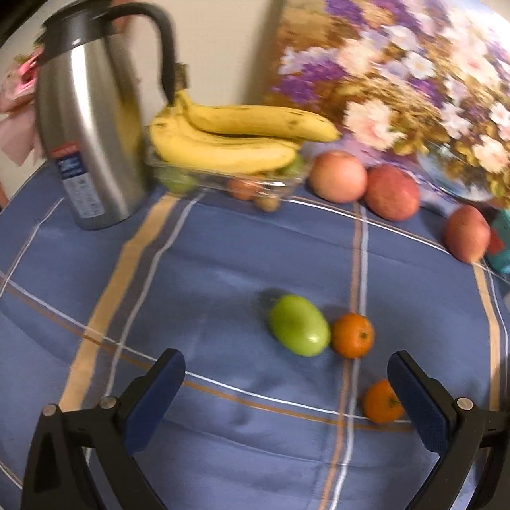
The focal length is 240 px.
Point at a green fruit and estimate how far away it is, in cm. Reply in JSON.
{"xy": [299, 325], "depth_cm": 17.3}
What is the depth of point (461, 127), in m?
0.23
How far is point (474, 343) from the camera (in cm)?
21.9
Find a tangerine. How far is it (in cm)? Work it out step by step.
Pixel: (352, 335)
Endpoints: (352, 312), (352, 359)
Size in pixels = 359 − 312 = 47 px
Physical size ≈ 3.8 cm
Distance = focal length × physical size / size in pixels = 240 × 3.8 / 47 = 19.4 cm
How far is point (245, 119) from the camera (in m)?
0.22
